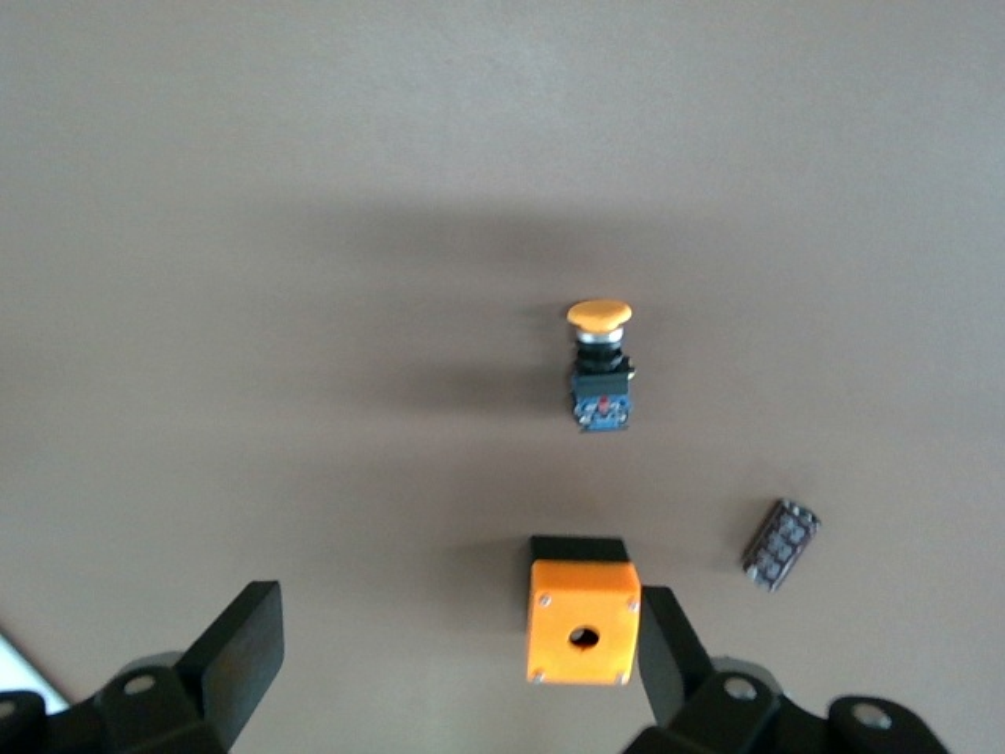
The length of the small black strip at pixel (781, 542) is about 64 millimetres.
